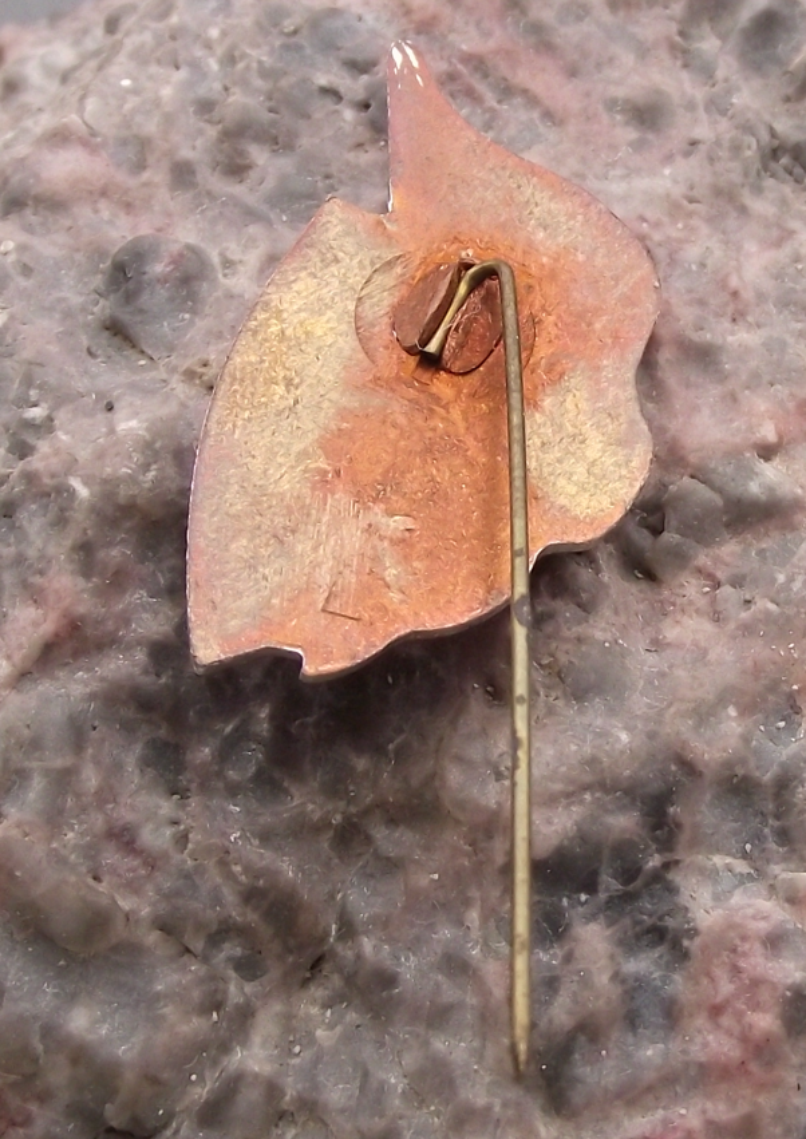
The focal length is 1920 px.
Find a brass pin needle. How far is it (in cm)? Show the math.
Location: (517, 629)
Endpoints: (497, 261), (524, 1064)
Span in the image = √((524 − 497)² + (1064 − 261)²) = 803 px
Physical span ≈ 3.2 cm
Depth = focal length × physical span / span in the image = 1920 × 3.2 / 803 = 7.7 cm
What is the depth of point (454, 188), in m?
0.08
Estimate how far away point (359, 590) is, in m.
0.08
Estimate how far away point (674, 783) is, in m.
0.08
